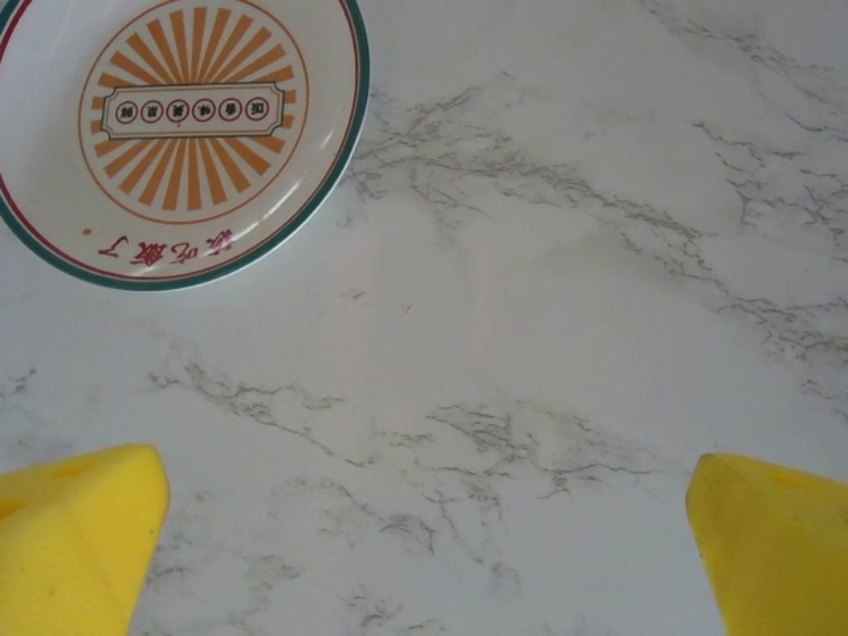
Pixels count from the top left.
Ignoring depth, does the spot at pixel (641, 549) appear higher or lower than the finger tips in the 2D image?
lower
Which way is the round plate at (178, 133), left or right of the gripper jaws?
left
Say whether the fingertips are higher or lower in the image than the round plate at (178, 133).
lower
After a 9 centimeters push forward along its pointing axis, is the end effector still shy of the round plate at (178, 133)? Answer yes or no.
yes
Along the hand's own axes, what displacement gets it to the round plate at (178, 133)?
left: 13.1 centimeters / up: 2.4 centimeters / forward: 20.8 centimeters
